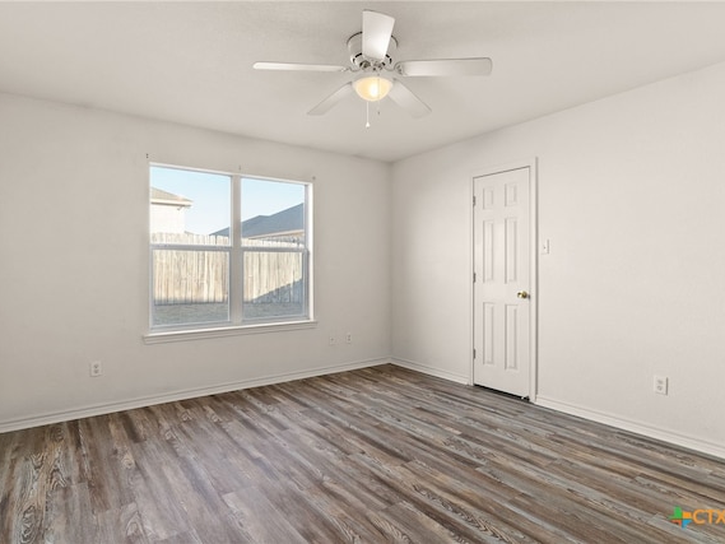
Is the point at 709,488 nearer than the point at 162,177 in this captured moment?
Yes

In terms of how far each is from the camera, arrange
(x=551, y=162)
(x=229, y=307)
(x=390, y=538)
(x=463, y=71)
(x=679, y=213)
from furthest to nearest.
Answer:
(x=229, y=307)
(x=551, y=162)
(x=679, y=213)
(x=463, y=71)
(x=390, y=538)

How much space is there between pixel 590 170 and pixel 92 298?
4292 mm

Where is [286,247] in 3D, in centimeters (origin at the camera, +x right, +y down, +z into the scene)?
(-86, -27, 484)

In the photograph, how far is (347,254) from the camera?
17.1 ft

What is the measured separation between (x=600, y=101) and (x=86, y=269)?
4444mm

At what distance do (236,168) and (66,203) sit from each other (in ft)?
4.92

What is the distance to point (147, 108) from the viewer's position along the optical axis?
3.66 m

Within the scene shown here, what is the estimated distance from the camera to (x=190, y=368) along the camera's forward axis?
13.6 feet

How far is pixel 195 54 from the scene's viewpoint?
273 centimetres

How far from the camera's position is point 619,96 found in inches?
129

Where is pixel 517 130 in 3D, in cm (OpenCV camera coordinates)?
(147, -133, 401)

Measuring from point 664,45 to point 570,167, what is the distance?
116cm

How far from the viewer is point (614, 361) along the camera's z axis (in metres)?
3.32

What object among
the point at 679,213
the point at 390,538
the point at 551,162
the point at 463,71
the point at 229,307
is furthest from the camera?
the point at 229,307

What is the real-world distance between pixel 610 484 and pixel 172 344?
3.62 m

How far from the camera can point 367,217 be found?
5.39m

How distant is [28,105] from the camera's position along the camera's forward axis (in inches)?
134

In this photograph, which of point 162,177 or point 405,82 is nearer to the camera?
point 405,82

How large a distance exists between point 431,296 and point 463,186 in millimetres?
1301

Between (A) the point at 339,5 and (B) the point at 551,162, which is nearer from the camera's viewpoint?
(A) the point at 339,5

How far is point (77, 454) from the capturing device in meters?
2.87

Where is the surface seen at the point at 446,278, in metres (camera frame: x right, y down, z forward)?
(0.95, 0.07, 4.79)
